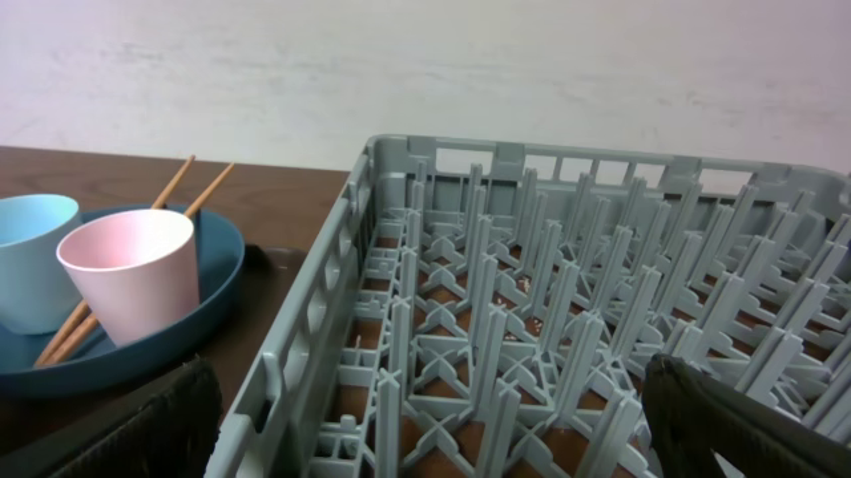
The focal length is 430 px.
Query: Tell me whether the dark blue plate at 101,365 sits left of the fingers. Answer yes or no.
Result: Yes.
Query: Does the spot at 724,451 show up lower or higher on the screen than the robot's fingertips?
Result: In the image, the spot at 724,451 appears lower than the robot's fingertips.
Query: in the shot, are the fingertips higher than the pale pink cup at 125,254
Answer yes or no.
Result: No.
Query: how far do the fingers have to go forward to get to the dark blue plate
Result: Close to 122 mm.
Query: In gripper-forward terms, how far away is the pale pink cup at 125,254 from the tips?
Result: I'd say 197 mm.
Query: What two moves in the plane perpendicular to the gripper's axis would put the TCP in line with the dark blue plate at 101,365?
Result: Shift 187 mm left and 101 mm down.
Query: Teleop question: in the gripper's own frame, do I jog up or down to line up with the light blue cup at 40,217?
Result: Shift down.
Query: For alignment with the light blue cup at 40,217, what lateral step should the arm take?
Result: It comes to 281 mm left.
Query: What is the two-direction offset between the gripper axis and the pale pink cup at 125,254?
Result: Go 211 mm left and 66 mm down.
